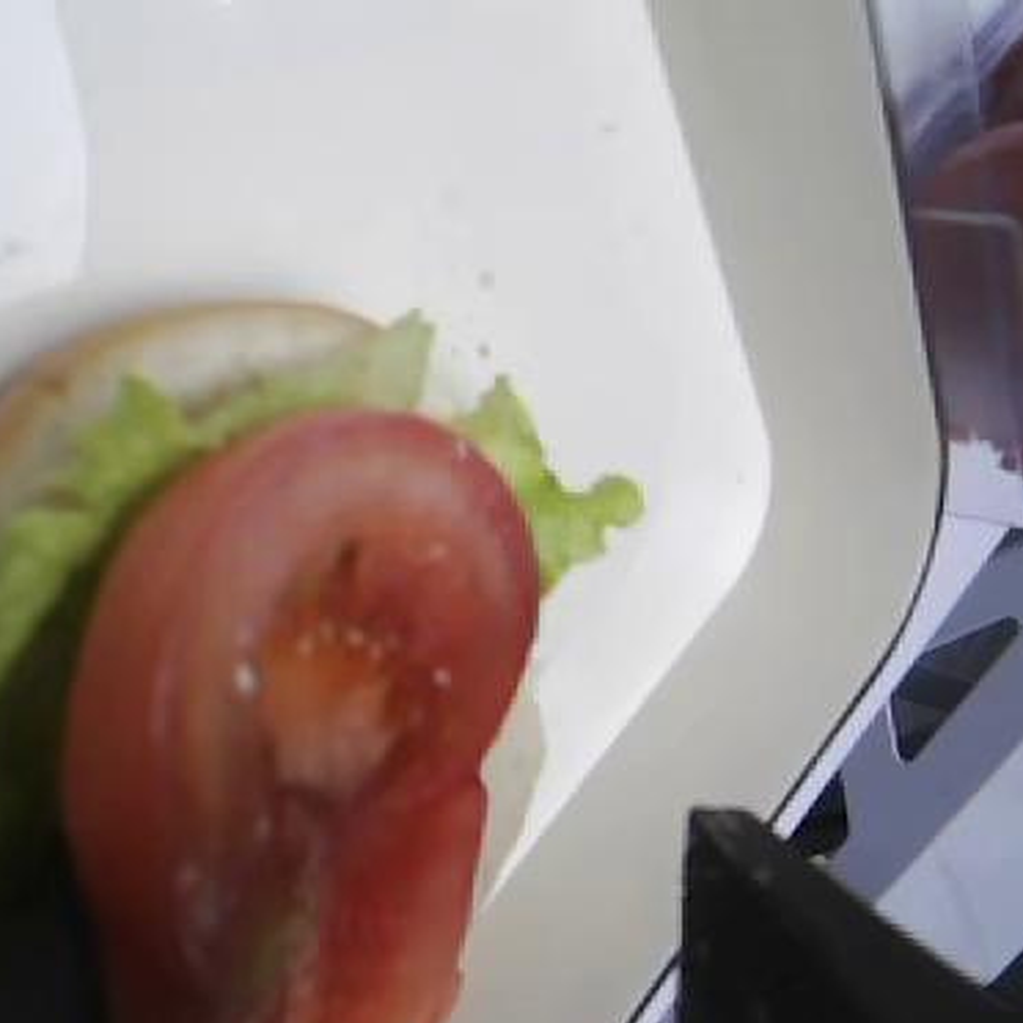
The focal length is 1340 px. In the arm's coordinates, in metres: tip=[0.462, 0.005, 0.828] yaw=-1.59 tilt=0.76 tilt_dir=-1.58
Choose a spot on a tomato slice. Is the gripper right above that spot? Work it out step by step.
Tomato slice: pixel (301, 829)
Where the gripper would land: (389, 889)
Offset right in the image ≈ -0.012 m
Offset up in the image ≈ 0.012 m
Image right, in the arm's axes = (cos(yaw), sin(yaw)) = (cos(-1.59), sin(-1.59)) = (-0.019, -1.000)
Image up, in the arm's axes = (-sin(yaw), cos(yaw)) = (1.000, -0.019)
Move = offset right × image right + offset up × image up = -0.012 × (-0.019, -1.000) + 0.012 × (1.000, -0.019) = (0.012, 0.012) m
Target = tip + move = (0.462, 0.005) + (0.012, 0.012) = (0.474, 0.017) m
Distance to move = √(0.012² + 0.012²) = 0.017 m
Lined up (within 0.02 m)? 0.017 < 0.02, so yes
